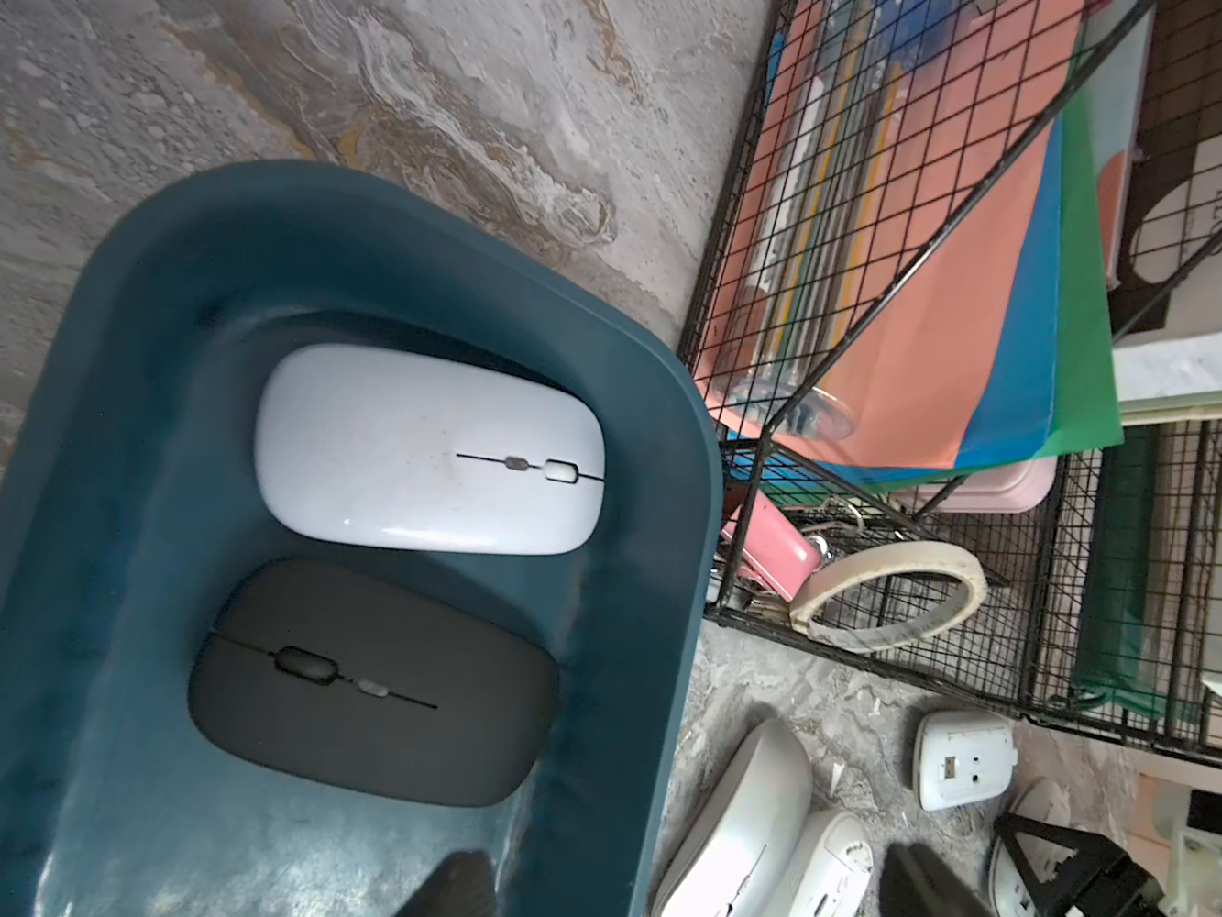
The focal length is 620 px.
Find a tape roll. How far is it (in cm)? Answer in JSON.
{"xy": [908, 557], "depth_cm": 25.8}
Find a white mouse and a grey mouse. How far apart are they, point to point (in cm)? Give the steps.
White mouse: at (412, 450), depth ≈ 18.7 cm
Grey mouse: at (351, 683), depth ≈ 18.0 cm
Offset in the image plane ≈ 6.6 cm
Depth offset = 18.7 - 18.0 = 0.7 cm
Straight-line distance = √(offset in the image plane² + depth offset²) = √(6.6² + 0.7²) = 6.6 cm
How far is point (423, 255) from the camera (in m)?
0.166
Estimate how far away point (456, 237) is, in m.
0.157
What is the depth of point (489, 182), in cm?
22.4
